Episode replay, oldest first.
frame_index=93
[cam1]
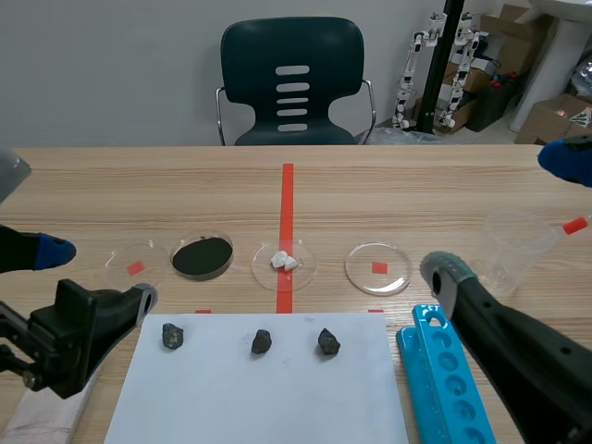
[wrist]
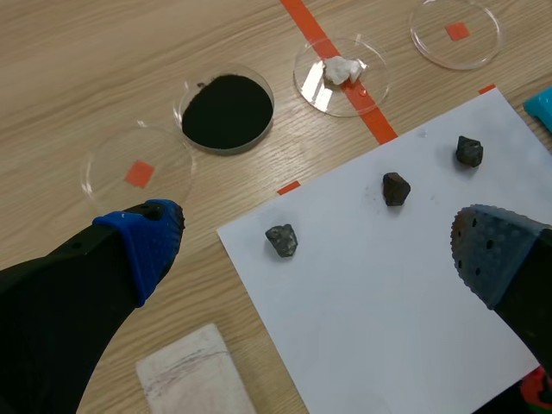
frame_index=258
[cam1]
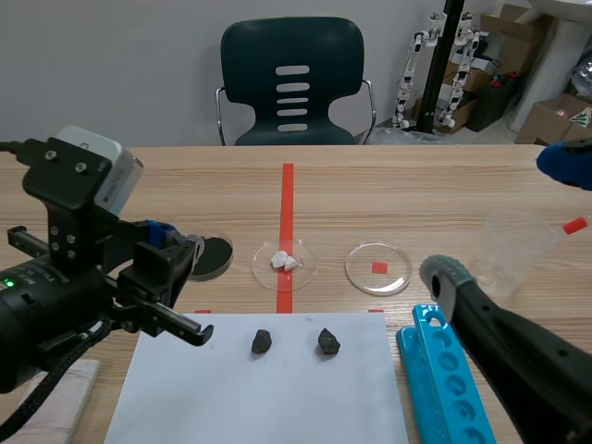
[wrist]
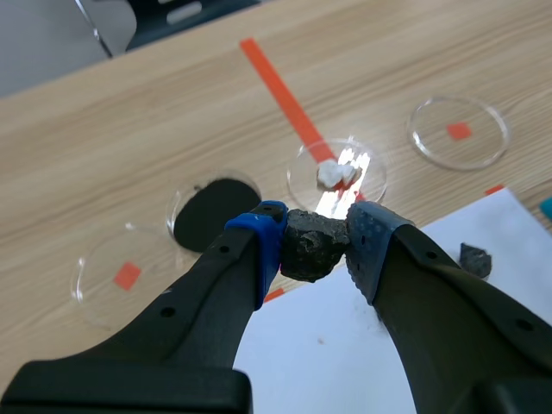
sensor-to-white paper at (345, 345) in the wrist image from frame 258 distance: 0.25 metres
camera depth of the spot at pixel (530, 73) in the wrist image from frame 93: 0.33 metres
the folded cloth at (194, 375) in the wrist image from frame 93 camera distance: 0.23 metres
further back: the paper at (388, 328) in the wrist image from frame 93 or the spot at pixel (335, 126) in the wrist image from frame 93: the spot at pixel (335, 126) in the wrist image from frame 93
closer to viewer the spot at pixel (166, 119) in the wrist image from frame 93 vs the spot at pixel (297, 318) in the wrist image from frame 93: the spot at pixel (297, 318) in the wrist image from frame 93
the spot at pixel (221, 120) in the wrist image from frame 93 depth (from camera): 0.30 metres
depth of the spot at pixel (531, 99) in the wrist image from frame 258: 0.34 metres
